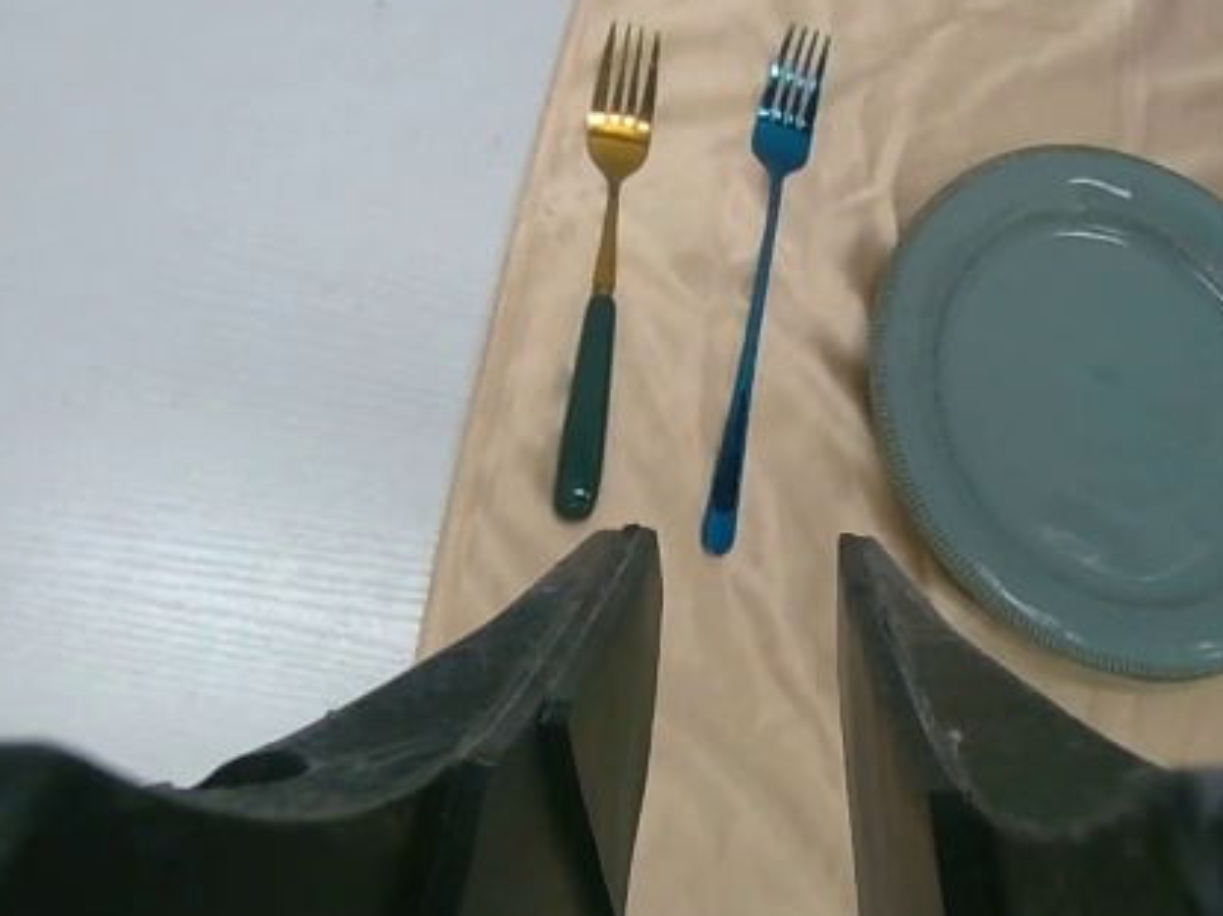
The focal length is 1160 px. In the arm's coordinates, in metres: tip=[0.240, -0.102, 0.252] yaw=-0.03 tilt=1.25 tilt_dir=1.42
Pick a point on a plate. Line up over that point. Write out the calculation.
Plate: at (1118, 425)
Spot straight below the gripper: (533, 715)
Offset right in the image ≈ 0.221 m
Offset up in the image ≈ 0.120 m
Image right, in the arm's axes = (cos(yaw), sin(yaw)) = (cos(-0.03), sin(-0.03)) = (1.000, -0.030)
Image up, in the arm's axes = (-sin(yaw), cos(yaw)) = (0.030, 1.000)
Move = offset right × image right + offset up × image up = 0.221 × (1.000, -0.030) + 0.120 × (0.030, 1.000) = (0.225, 0.113) m
New position = tip + move = (0.240, -0.102) + (0.225, 0.113) = (0.465, 0.011) m
Distance to move = √(0.225² + 0.113²) = 0.252 m
Lined up to begin with (within 0.02 m)? 0.252 ≥ 0.02, so no
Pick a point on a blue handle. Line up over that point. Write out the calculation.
Blue handle: at (726, 484)
Spot straight below the gripper: (533, 715)
Offset right in the image ≈ 0.061 m
Offset up in the image ≈ 0.081 m
Image right, in the arm's axes = (cos(yaw), sin(yaw)) = (cos(-0.03), sin(-0.03)) = (1.000, -0.030)
Image up, in the arm's axes = (-sin(yaw), cos(yaw)) = (0.030, 1.000)
Move = offset right × image right + offset up × image up = 0.061 × (1.000, -0.030) + 0.081 × (0.030, 1.000) = (0.063, 0.079) m
New position = tip + move = (0.240, -0.102) + (0.063, 0.079) = (0.303, -0.023) m
Distance to move = √(0.063² + 0.079²) = 0.101 m
Lined up to begin with (within 0.02 m)? 0.101 ≥ 0.02, so no
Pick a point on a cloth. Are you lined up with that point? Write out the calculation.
Cloth: at (1000, 22)
Spot straight below the gripper: (533, 715)
Offset right in the image ≈ 0.182 m
Offset up in the image ≈ 0.309 m
Image right, in the arm's axes = (cos(yaw), sin(yaw)) = (cos(-0.03), sin(-0.03)) = (1.000, -0.030)
Image up, in the arm's axes = (-sin(yaw), cos(yaw)) = (0.030, 1.000)
Move = offset right × image right + offset up × image up = 0.182 × (1.000, -0.030) + 0.309 × (0.030, 1.000) = (0.191, 0.304) m
New position = tip + move = (0.240, -0.102) + (0.191, 0.304) = (0.431, 0.202) m
Distance to move = √(0.191² + 0.304²) = 0.359 m
Lined up (within 0.02 m)? 0.359 ≥ 0.02, so no
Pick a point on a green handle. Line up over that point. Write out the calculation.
Green handle: at (582, 440)
Spot straight below the gripper: (533, 715)
Offset right in the image ≈ 0.008 m
Offset up in the image ≈ 0.089 m
Image right, in the arm's axes = (cos(yaw), sin(yaw)) = (cos(-0.03), sin(-0.03)) = (1.000, -0.030)
Image up, in the arm's axes = (-sin(yaw), cos(yaw)) = (0.030, 1.000)
Move = offset right × image right + offset up × image up = 0.008 × (1.000, -0.030) + 0.089 × (0.030, 1.000) = (0.011, 0.089) m
New position = tip + move = (0.240, -0.102) + (0.011, 0.089) = (0.251, -0.013) m
Distance to move = √(0.011² + 0.089²) = 0.090 m
Lined up to begin with (within 0.02 m)? 0.090 ≥ 0.02, so no
